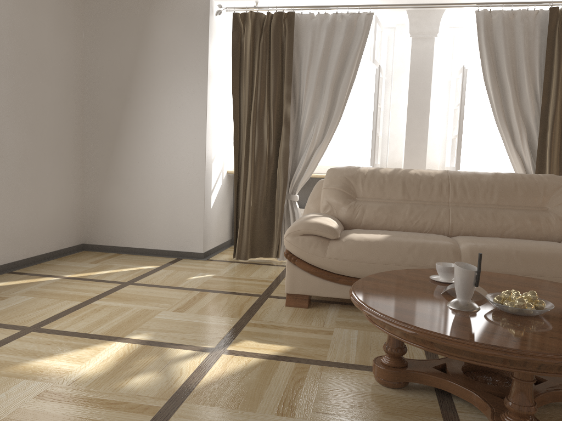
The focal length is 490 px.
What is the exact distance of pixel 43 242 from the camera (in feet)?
13.3

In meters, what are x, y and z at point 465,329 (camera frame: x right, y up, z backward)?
(0.59, -0.38, -1.56)

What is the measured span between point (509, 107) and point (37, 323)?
12.3 ft

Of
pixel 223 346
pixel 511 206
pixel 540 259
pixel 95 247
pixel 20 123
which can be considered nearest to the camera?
pixel 223 346

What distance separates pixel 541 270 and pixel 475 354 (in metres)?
1.52

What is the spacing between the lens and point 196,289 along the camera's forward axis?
3.39 meters

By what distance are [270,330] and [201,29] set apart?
2814 mm

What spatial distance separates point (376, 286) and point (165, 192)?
2806 millimetres

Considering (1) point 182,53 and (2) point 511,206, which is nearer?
(2) point 511,206

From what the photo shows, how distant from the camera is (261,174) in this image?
14.3 ft

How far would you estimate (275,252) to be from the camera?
4354 millimetres

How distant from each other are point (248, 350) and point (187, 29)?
3.02 m

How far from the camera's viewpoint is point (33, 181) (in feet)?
12.8

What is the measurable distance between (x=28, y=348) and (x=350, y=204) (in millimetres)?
2160

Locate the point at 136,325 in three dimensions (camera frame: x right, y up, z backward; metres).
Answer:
(-0.77, -0.62, -2.61)

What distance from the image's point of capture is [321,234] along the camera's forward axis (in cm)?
298

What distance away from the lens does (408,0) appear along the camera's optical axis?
161 inches

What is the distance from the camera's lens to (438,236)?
3060mm

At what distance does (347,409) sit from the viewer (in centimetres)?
180

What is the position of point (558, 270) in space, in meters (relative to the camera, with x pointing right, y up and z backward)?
(1.55, -0.34, -2.72)

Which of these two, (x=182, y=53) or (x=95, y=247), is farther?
(x=95, y=247)

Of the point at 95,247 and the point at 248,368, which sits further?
the point at 95,247

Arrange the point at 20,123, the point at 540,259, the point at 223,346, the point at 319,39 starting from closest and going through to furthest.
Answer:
the point at 223,346
the point at 540,259
the point at 20,123
the point at 319,39
